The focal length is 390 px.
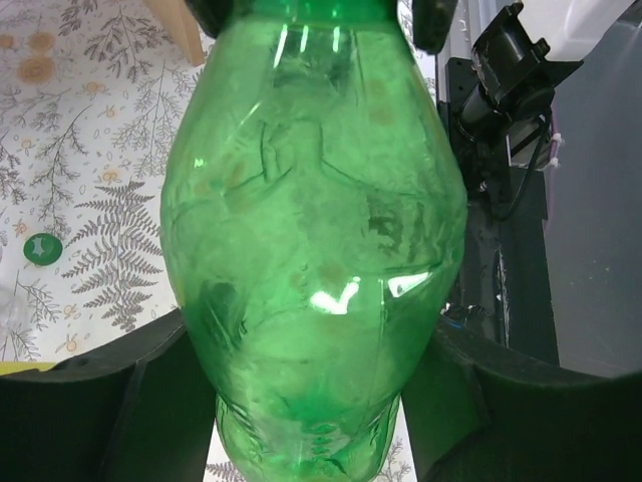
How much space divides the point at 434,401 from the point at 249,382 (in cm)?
4.5

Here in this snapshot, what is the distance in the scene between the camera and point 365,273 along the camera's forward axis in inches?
2.56

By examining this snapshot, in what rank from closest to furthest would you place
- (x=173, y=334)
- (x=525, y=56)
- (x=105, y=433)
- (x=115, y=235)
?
(x=105, y=433), (x=173, y=334), (x=525, y=56), (x=115, y=235)

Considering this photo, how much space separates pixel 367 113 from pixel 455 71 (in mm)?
511

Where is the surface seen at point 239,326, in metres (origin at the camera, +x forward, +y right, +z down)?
(0.070, -0.013, 0.015)

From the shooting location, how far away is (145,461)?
0.248 feet

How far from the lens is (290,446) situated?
3.53 inches

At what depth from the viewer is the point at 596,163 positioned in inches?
19.30

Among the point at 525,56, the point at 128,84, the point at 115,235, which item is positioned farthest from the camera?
the point at 128,84

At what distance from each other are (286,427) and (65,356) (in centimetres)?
34.9

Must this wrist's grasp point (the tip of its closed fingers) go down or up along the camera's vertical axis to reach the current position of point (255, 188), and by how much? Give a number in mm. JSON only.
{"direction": "up", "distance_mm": 27}

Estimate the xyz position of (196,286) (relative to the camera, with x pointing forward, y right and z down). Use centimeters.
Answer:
(7.3, -2.2, 0.8)

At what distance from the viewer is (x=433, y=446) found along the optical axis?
0.093 meters

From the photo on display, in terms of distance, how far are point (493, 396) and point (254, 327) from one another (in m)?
0.041

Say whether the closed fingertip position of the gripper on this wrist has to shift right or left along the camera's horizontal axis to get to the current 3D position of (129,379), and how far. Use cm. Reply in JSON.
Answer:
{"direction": "left", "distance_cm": 3.1}

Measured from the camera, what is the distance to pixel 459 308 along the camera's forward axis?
0.409 metres

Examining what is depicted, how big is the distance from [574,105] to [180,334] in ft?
1.984

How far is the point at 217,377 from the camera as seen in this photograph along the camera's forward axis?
3.35 inches

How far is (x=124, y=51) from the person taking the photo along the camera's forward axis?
46.2cm

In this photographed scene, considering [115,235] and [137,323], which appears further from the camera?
[115,235]

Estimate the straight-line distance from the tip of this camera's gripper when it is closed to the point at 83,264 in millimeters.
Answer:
317

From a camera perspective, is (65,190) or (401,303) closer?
(401,303)

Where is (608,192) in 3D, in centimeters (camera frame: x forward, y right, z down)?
(47.8, 36.3, -6.4)

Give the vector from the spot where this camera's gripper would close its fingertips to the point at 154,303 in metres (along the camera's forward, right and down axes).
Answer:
(0.224, -0.149, 0.038)

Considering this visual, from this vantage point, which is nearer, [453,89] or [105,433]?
[105,433]

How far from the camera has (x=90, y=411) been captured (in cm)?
5.6
